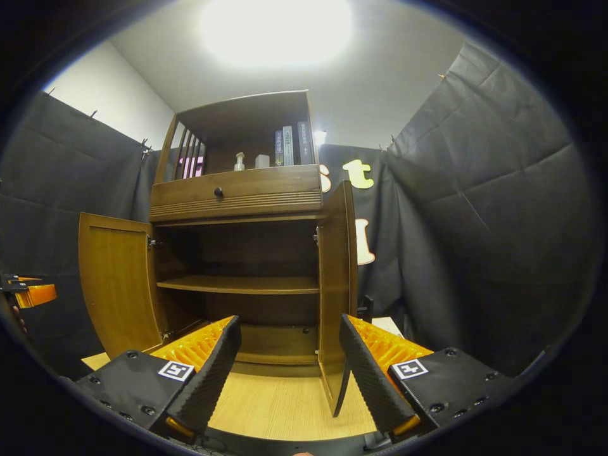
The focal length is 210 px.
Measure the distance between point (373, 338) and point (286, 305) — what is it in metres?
0.82

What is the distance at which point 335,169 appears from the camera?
4.543ft

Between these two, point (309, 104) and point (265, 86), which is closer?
point (309, 104)

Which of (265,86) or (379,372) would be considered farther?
(265,86)

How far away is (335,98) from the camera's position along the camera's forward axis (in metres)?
1.56

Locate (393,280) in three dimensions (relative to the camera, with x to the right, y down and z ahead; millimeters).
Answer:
(552, 356, 1121)

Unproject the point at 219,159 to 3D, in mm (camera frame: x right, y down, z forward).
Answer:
(-418, -396, 905)

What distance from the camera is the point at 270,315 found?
844 millimetres

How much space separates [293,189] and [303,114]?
0.48m

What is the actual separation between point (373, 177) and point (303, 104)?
851 mm

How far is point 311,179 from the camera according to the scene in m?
0.55

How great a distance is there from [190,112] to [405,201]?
1274mm

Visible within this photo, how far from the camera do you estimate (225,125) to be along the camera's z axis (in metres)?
0.77

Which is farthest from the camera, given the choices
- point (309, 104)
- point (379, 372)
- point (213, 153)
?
point (213, 153)

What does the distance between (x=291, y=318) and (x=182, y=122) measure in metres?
1.14

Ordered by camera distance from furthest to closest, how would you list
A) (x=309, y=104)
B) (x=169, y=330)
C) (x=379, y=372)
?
(x=309, y=104) → (x=169, y=330) → (x=379, y=372)

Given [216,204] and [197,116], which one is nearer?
[216,204]

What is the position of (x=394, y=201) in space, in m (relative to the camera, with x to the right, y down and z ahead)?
(0.605, -0.204, 1.247)

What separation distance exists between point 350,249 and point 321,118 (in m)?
2.04

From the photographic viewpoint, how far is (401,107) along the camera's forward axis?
1.57 m

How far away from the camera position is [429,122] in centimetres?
75.7

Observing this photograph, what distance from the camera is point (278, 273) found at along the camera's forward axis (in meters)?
0.84

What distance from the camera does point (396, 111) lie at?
1646mm
